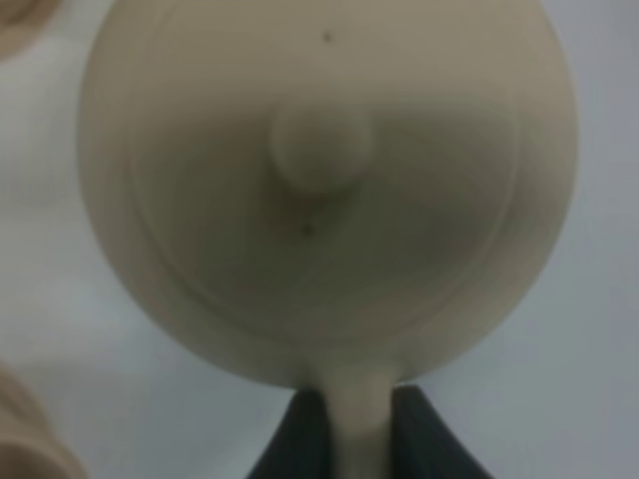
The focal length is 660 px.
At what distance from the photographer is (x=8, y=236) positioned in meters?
0.174

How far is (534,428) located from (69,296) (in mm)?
185

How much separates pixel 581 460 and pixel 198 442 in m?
0.147

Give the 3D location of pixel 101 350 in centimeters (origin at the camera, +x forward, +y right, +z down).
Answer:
(19.6, -6.4, 3.3)

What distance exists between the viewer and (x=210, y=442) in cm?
22.9

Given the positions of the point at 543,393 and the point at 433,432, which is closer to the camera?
the point at 433,432

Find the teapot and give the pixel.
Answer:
(327,180)

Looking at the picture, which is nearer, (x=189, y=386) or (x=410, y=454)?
(x=410, y=454)

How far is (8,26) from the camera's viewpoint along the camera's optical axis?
166 millimetres

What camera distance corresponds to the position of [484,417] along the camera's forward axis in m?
0.276

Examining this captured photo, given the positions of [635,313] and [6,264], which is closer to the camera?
[6,264]

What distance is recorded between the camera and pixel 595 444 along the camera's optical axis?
10.04 inches

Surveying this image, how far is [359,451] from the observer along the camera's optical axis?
0.102m

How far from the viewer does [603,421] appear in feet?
0.833

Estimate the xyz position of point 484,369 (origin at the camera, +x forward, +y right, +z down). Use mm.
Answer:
(275, 68, 54)

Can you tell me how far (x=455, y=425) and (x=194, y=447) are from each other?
0.116 metres

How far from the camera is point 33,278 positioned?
17.9 cm

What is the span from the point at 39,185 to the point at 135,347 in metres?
0.057
